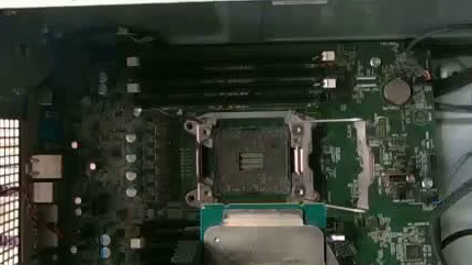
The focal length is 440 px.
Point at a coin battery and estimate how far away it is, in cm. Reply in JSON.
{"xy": [395, 89], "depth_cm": 33.4}
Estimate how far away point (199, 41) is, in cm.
34.3
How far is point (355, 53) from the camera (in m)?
0.343
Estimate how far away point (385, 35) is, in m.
0.330
